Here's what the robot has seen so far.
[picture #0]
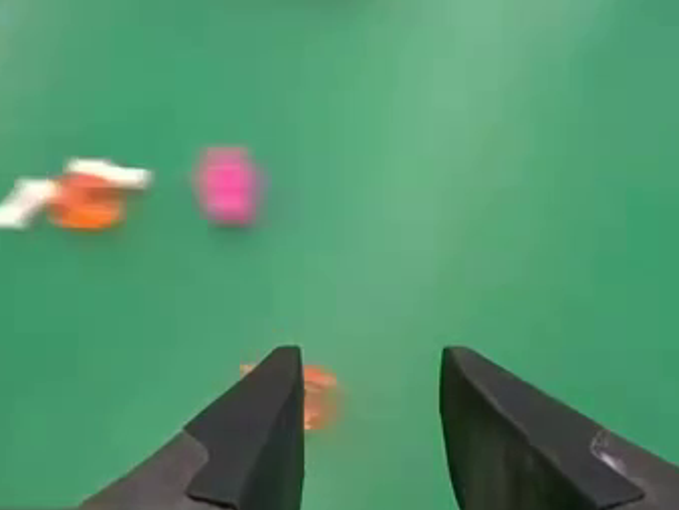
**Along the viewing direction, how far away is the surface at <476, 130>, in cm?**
It's 28.4 cm away.

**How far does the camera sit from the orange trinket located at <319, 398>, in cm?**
The depth is 21.1 cm.

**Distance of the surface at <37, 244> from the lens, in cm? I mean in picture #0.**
It's 24.0 cm away.

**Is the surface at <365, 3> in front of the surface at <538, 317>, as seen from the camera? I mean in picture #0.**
No

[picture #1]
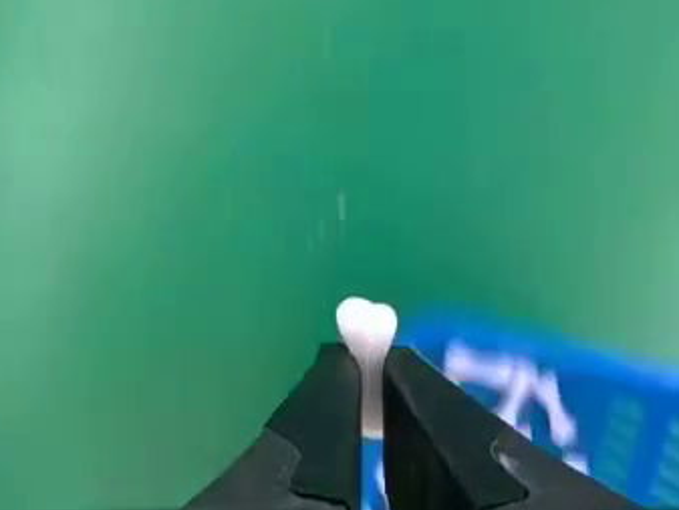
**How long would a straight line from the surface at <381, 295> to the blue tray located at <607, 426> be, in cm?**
~9.2 cm

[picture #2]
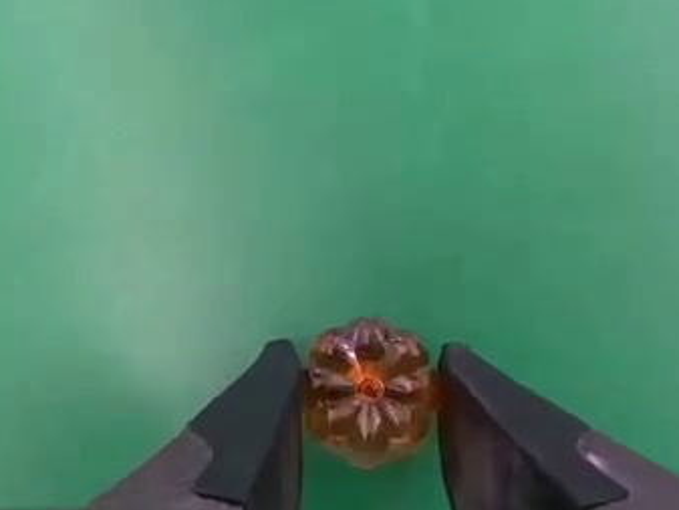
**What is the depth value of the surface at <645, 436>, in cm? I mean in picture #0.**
About 21.2 cm.

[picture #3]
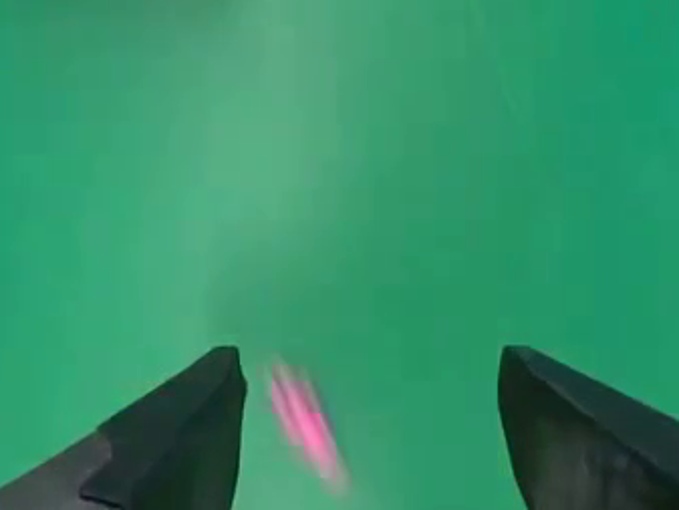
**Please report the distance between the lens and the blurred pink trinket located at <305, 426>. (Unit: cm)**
I'd estimate 25.7 cm.

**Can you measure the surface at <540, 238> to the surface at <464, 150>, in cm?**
Best guess: 4.6 cm.

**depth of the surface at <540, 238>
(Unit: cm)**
Somewhere near 25.8 cm.

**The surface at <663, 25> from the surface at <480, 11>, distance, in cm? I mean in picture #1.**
About 7.1 cm.

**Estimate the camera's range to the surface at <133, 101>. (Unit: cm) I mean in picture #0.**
The camera is 28.3 cm from the surface at <133, 101>.

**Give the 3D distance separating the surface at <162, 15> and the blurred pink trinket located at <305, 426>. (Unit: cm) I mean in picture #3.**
My estimate is 17.6 cm.

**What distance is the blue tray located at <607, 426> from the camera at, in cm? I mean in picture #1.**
The camera is 22.9 cm from the blue tray located at <607, 426>.

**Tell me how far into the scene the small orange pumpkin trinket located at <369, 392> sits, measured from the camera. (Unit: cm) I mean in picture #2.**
The camera is 10.0 cm from the small orange pumpkin trinket located at <369, 392>.

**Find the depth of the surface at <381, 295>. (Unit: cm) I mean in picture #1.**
Depth: 21.6 cm.

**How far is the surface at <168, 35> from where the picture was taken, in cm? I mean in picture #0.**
I'd say 30.9 cm.

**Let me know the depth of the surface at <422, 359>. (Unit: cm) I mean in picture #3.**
It's 25.7 cm away.

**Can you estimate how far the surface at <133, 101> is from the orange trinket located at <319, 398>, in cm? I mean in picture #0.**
Around 15.8 cm, point to point.

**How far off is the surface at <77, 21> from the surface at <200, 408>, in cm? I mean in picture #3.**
Around 23.5 cm.

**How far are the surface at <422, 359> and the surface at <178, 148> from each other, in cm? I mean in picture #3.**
It's about 12.9 cm.

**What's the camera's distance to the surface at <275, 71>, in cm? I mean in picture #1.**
19.7 cm, roughly.

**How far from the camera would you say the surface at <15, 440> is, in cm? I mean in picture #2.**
That's 10.5 cm.

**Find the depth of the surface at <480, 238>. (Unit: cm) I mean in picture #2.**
The surface at <480, 238> sits about 11.3 cm away.

